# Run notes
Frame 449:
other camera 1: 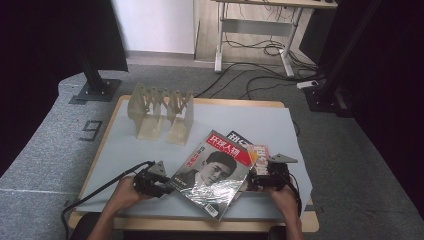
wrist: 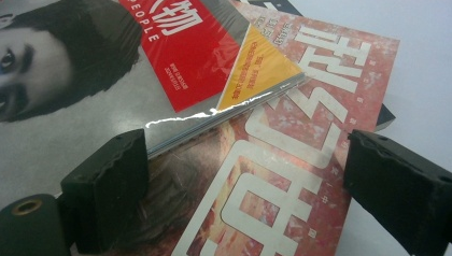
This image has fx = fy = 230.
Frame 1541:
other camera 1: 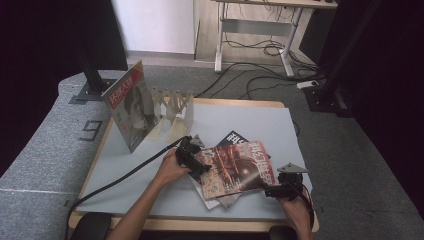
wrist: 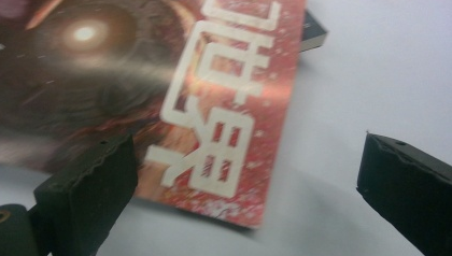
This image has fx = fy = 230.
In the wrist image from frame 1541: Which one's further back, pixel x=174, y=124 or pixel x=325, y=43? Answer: pixel x=325, y=43
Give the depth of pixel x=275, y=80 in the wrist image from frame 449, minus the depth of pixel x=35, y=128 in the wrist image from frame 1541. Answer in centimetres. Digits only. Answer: 2.4
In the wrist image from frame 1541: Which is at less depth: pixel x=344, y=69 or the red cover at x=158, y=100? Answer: red cover at x=158, y=100
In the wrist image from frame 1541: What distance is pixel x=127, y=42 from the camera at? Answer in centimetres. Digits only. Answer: 10.9
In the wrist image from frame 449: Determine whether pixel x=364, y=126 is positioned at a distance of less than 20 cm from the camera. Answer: yes
